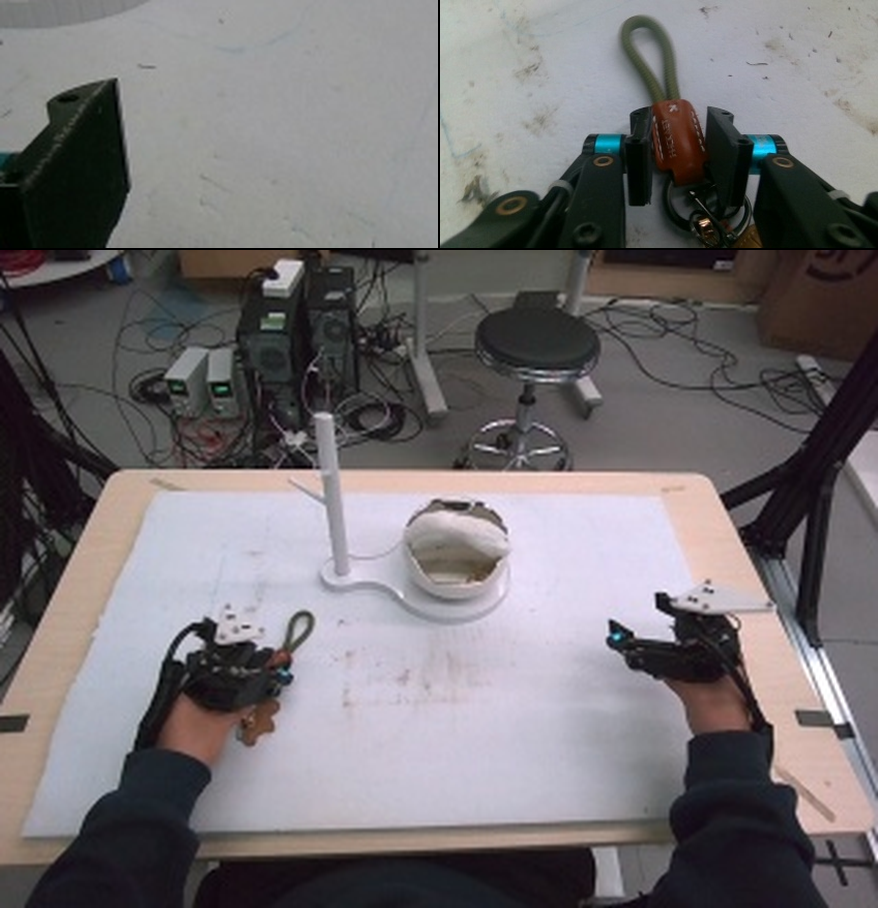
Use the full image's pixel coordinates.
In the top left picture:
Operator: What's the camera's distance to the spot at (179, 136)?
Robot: It's about 20.2 centimetres away.
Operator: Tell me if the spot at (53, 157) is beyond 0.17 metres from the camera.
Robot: No.
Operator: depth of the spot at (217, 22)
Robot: It's roughly 24.8 centimetres from the lens.
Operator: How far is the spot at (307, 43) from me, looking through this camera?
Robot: Around 23.8 centimetres.
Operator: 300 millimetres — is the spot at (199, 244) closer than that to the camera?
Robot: Yes.
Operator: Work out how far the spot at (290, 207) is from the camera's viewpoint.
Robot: 18.1 centimetres, roughly.
